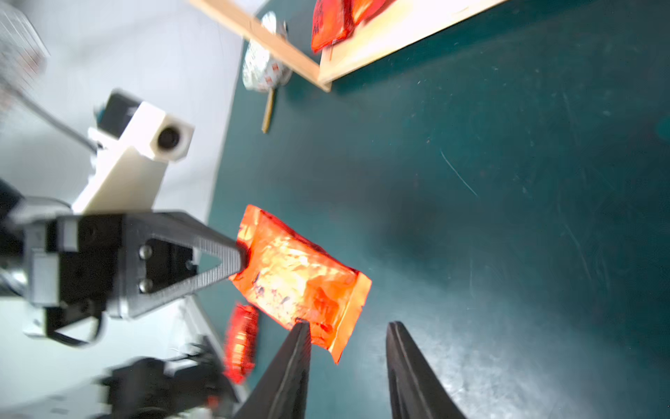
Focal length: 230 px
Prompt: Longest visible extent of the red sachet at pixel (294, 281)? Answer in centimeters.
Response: around 8.3 centimetres

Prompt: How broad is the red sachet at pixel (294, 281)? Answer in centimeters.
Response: around 5.1 centimetres

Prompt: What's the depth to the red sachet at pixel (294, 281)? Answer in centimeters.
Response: around 14.5 centimetres

